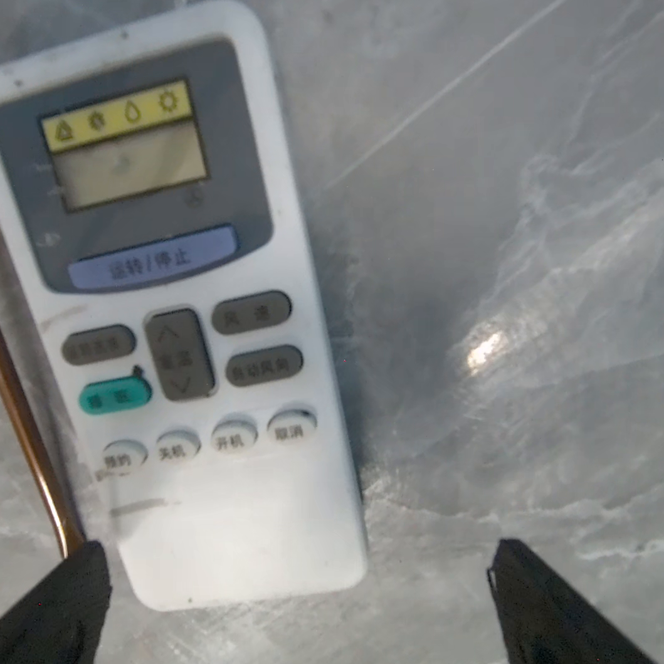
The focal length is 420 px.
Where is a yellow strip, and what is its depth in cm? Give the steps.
Location: (157, 106)
Edge pixels: (45, 136), (189, 97)
Size in the image = √((189 - 45)² + (136 - 97)²) = 149 px
Real size ≈ 3.0 cm
Distance = focal length · real size / size in the image = 420 · 3.0 / 149 = 8.5 cm
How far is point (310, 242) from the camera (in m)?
0.099
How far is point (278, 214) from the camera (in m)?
0.083
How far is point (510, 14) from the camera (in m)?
0.085
